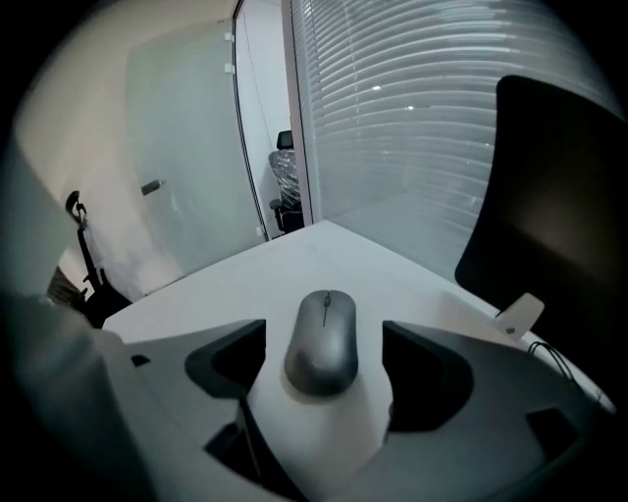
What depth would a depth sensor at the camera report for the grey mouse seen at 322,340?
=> Approx. 121 millimeters.
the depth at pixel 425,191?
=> Approx. 178 millimeters.
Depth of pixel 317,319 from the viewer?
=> Approx. 140 millimeters.
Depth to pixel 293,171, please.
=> Approx. 1218 millimeters.
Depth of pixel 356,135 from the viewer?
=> Approx. 233 millimeters.
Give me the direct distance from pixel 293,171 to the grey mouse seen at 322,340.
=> Approx. 1368 millimeters.
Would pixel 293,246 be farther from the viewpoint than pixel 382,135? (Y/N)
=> Y.
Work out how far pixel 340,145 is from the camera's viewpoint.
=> Approx. 275 millimeters.
